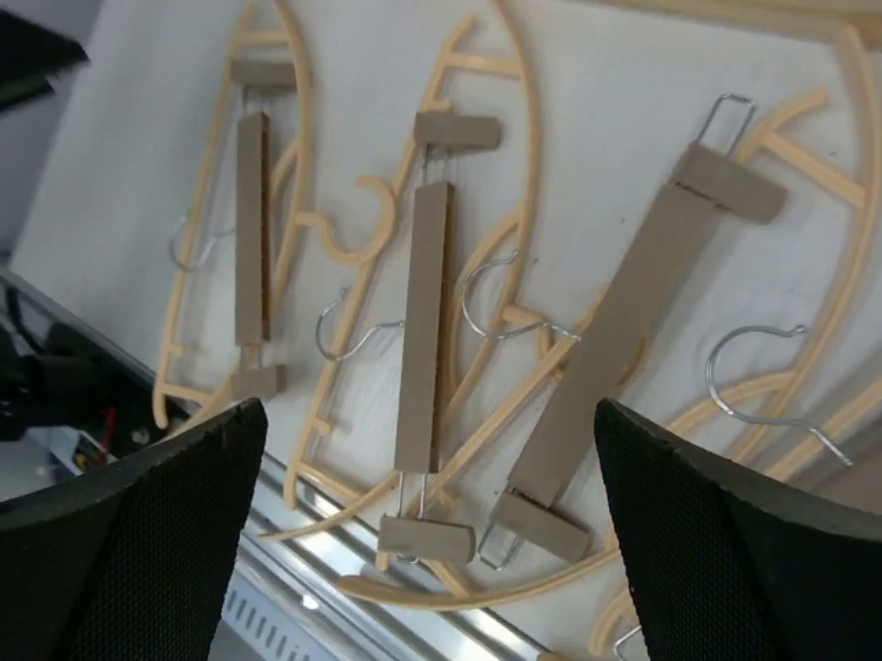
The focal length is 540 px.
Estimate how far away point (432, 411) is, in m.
0.329
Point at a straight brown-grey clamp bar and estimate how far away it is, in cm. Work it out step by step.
Pixel: (458, 134)
Edges: (414, 133), (500, 133)
Size in the image = 500 - 414 = 86 px
Physical size ~ 6.0 cm
Depth = focal length * physical size / size in the image = 540 * 6.0 / 86 = 37.7 cm
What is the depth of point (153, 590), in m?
0.091
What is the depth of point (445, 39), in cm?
38.8
